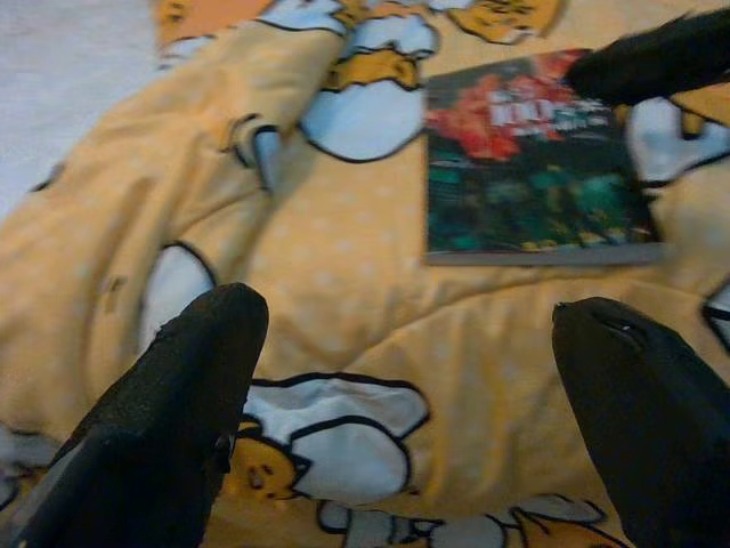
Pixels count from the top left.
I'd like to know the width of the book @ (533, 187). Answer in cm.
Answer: 13.8 centimetres
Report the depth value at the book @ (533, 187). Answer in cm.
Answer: 31.7 centimetres
